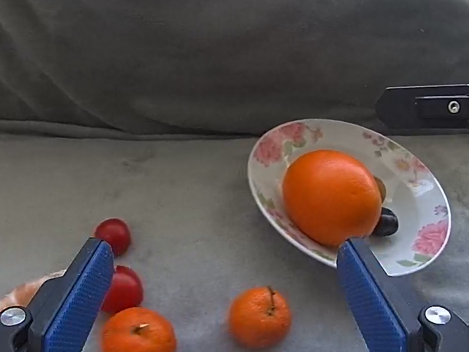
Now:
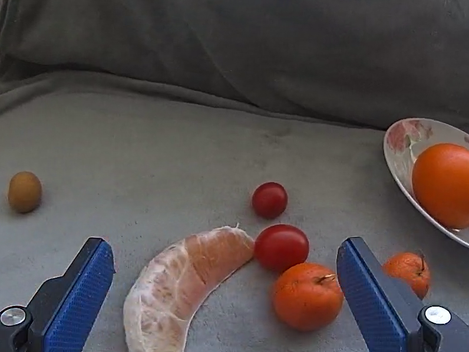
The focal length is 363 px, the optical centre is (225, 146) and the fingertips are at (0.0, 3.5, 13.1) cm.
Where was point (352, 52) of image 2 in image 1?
[207, 61]
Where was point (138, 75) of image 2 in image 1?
[6, 116]
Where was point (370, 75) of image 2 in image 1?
[235, 82]
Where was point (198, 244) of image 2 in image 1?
[25, 292]
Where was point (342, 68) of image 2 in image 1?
[201, 79]
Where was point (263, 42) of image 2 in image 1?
[111, 65]
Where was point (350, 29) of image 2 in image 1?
[198, 37]
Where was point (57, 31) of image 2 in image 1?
out of view
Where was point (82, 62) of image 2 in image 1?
out of view
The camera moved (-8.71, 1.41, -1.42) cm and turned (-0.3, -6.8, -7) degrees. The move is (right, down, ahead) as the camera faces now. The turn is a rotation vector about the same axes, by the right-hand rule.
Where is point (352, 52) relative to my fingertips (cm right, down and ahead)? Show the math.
Same point in image 1: (207, 61)
Lens distortion: too large to triangulate
Estimated depth ≈ 31.2 cm
Right of the camera ≈ 11.6 cm
Down from the camera ≈ -8.6 cm
From the fingertips = (right, down, depth) - fingertips = (11.6, -8.6, 31.2) - (0.0, 3.5, 13.1) = (11.6, -12.1, 18.1) cm
Between the fingers? no
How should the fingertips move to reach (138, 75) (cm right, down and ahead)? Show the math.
Same point in image 1: (6, 116)
Lens distortion: too large to triangulate
Estimated depth ≈ 34.3 cm
Right of the camera ≈ -8.6 cm
Down from the camera ≈ -6.9 cm
From the fingertips = (right, down, depth) - fingertips = (-8.6, -6.9, 34.3) - (0.0, 3.5, 13.1) = (-8.6, -10.4, 21.2) cm
Between the fingers? no
